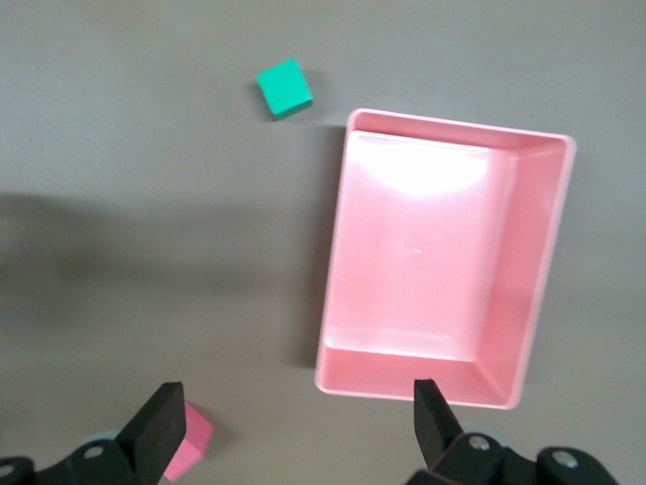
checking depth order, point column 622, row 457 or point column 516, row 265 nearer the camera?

point column 516, row 265

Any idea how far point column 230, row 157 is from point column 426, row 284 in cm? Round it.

31 cm

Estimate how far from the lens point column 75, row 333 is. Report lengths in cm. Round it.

54 cm

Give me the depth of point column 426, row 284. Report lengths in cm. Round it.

54 cm

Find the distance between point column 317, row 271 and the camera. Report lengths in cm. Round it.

53 cm

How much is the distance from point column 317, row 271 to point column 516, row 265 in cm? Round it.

25 cm

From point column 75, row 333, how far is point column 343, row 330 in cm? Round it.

37 cm

